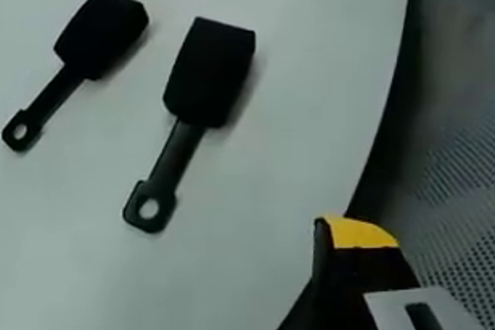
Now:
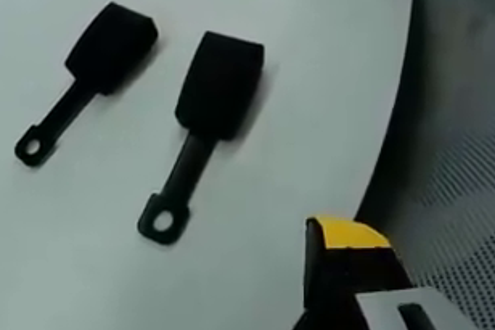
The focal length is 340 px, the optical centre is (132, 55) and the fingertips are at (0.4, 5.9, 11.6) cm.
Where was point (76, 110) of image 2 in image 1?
[64, 95]
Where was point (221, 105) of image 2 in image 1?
[211, 91]
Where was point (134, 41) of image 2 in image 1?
[124, 26]
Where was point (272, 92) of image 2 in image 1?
[263, 79]
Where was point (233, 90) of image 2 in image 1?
[223, 77]
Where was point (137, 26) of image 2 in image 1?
[127, 11]
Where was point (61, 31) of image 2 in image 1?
[52, 16]
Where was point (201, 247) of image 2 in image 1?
[189, 235]
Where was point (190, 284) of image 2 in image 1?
[177, 275]
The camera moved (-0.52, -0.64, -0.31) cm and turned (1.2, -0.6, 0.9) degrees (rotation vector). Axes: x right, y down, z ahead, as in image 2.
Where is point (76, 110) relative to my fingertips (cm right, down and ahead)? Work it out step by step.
Same point in image 1: (64, 95)
Lens distortion: small
Corrected for the turn = (64, 95) rotated by (-1.2, 0.6, -0.9) degrees = (68, 103)
Parallax in x = 68 - 76 = -8 px, too small to triangulate
Depth by eye ≈ 27.5 cm
Right of the camera = (x - centre x) · depth / focal length = (76 - 132) · 27.5 / 340 = -4.5 cm
Down from the camera = (y - centre y) · depth / focal length = (110 - 55) · 27.5 / 340 = 4.4 cm
Offset = (right, down, depth) - fingertips = (-4.5, 4.4, 27.5) - (0.4, 5.9, 11.6) = (-4.9, -1.5, 15.9) cm
Between the fingers? no
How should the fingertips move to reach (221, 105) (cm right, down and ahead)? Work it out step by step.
Same point in image 1: (211, 91)
Lens distortion: small
Corrected for the turn = (211, 91) rotated by (-1.2, 0.6, -0.9) degrees = (216, 97)
Parallax in y = 97 - 105 = -8 px, too small to triangulate
Depth by eye ≈ 22.5 cm
Right of the camera ≈ 6.1 cm
Down from the camera ≈ 3.4 cm
Offset = (right, down, depth) - fingertips = (6.1, 3.4, 22.5) - (0.4, 5.9, 11.6) = (5.7, -2.5, 10.9) cm
Between the fingers? no
